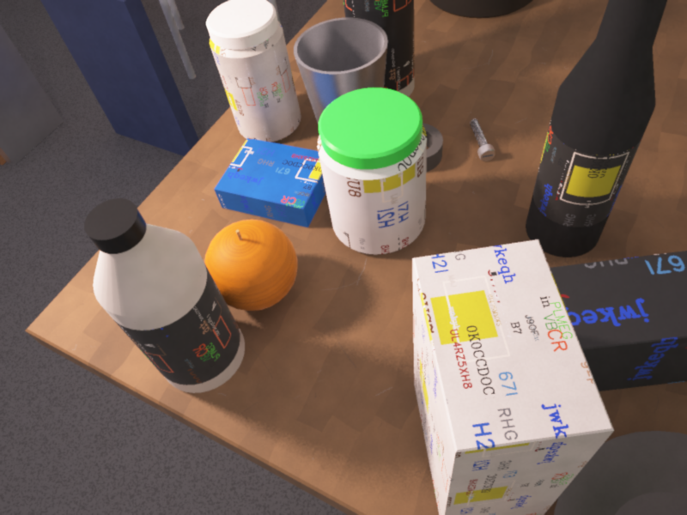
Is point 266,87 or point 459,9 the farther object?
point 459,9

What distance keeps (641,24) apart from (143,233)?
0.300m

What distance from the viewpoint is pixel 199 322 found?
366 millimetres

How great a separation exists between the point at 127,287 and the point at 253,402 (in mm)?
141

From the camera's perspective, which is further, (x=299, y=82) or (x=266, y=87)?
(x=299, y=82)

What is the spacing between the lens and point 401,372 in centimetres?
41.9

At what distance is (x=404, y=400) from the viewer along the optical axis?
0.406 metres

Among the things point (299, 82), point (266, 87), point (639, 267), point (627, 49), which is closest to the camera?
point (627, 49)

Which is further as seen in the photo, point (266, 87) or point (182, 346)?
point (266, 87)

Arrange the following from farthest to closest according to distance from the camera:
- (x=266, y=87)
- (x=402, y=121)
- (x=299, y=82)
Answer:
1. (x=299, y=82)
2. (x=266, y=87)
3. (x=402, y=121)

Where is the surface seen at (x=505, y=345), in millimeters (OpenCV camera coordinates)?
(72, 39, 250)

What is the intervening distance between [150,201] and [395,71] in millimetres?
274

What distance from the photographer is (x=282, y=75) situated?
1.727 feet

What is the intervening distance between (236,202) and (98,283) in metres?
0.198

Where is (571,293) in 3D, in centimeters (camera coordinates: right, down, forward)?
(14.5, 2.3, 36.0)

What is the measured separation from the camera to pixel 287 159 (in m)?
0.526

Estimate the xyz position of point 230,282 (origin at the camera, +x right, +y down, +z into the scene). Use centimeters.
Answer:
(-8.4, 1.9, 41.8)

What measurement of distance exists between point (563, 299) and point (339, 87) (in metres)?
0.255

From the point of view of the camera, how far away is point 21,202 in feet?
6.399

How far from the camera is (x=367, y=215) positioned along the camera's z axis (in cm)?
43.6

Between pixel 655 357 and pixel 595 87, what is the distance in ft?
0.564

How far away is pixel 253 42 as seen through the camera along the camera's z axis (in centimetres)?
48.8

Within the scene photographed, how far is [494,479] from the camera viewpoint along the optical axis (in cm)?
26.7
